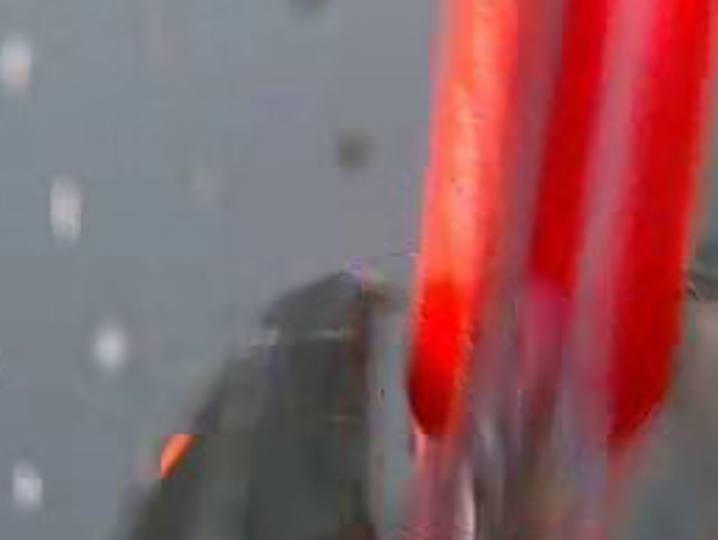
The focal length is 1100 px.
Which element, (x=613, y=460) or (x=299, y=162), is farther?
(x=299, y=162)

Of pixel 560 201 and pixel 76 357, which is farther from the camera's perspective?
pixel 76 357

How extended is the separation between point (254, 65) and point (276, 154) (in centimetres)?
1.4

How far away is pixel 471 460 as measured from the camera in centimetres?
9.9

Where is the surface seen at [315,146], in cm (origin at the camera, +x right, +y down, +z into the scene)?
(-0.6, -1.9, 16.4)

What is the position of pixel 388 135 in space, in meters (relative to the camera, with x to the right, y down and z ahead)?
(0.004, -0.020, 0.162)

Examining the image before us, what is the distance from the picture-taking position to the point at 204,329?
178 millimetres

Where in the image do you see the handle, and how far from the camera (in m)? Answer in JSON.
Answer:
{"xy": [583, 45], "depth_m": 0.090}

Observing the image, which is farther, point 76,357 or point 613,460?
point 76,357

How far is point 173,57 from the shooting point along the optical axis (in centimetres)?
16.4

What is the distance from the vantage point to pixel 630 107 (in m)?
0.091

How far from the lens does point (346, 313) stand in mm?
102

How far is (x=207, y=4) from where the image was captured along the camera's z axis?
0.160m

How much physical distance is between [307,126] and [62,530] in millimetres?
86

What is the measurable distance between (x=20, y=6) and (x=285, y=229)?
0.052 meters

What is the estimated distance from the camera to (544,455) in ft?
0.326

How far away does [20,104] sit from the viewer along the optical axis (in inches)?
6.78

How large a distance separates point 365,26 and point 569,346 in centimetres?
7.6
